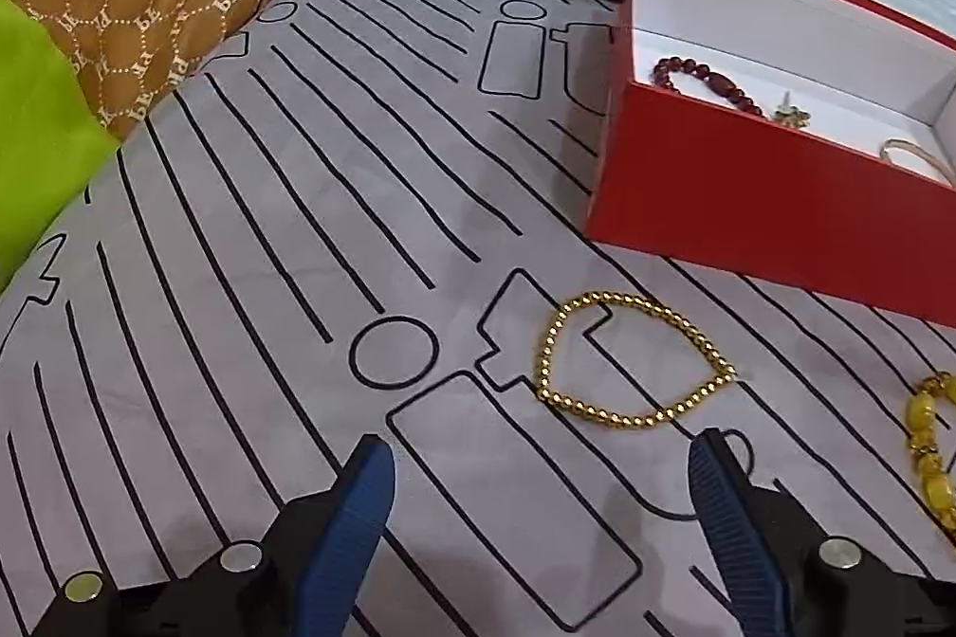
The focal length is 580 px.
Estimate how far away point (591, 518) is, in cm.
14.5
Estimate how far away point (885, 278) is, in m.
0.191
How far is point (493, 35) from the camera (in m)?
0.286
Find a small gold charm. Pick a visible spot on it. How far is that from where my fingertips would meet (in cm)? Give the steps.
Where the fingertips would meet: pixel (535, 438), depth: about 13.1 cm
Small gold charm: pixel (724, 374), depth: about 17.3 cm
Forward = object depth - fingertip depth = 17.3 - 13.1 = 4.2 cm
Right of the fingertips: about 5.8 cm
Down from the fingertips: about -0.7 cm
Distance = sqrt(forward^2 + right^2 + down^2) = sqrt(4.2^2 + 5.8^2 + (-0.7)^2) = 7.2 cm
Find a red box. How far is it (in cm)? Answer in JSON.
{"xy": [707, 182], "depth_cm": 17.4}
